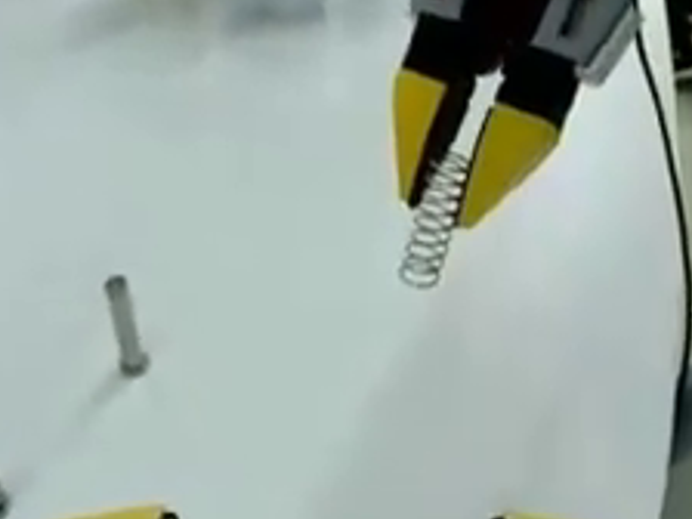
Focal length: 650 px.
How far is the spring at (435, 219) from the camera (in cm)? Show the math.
True size ≈ 5.1 cm
Edge pixels: (418, 288), (451, 156)
Size in the image = sqrt((451 - 418)^2 + (288 - 156)^2) = 136 px
Distance from the camera = focal length * true size / size in the image = 650 * 5.1 / 136 = 24.4 cm
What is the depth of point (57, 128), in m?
0.552
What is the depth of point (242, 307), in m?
0.371
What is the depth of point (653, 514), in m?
0.259
